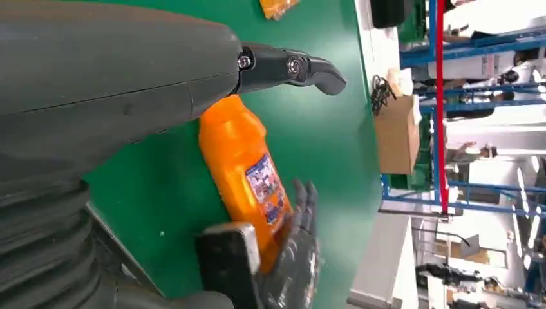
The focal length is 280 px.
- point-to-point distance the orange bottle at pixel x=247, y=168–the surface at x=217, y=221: 92 mm
